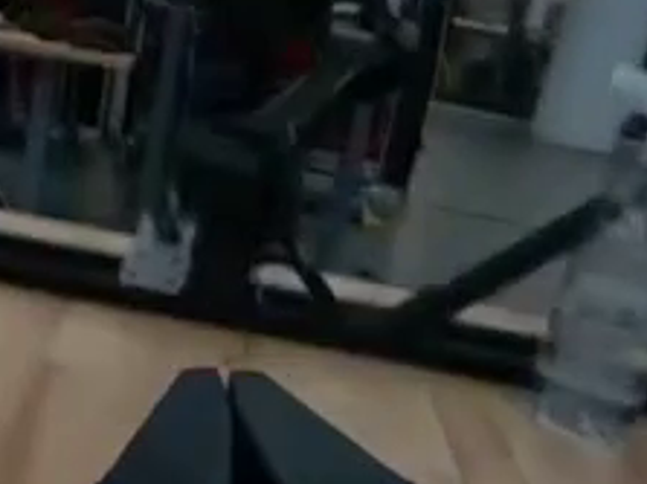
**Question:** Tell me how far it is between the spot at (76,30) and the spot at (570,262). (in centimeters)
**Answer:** Around 281.8 cm.

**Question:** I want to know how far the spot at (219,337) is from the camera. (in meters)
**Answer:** The camera is 0.729 m from the spot at (219,337).

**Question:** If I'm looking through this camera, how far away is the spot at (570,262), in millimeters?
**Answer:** Its depth is about 727 mm.

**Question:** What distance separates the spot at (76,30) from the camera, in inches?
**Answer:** Estimated at 127.2 in.

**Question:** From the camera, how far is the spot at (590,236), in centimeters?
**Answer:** Depth: 71.9 cm.

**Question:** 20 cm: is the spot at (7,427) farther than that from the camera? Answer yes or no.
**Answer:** yes

